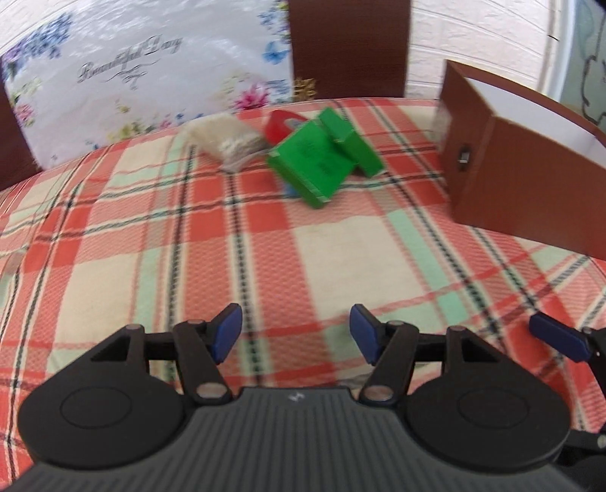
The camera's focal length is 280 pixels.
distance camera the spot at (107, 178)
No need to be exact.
11 in

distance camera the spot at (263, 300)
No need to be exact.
7 in

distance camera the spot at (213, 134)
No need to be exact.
10 in

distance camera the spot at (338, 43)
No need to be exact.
13 in

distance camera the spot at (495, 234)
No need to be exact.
8 in

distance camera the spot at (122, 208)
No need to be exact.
9 in

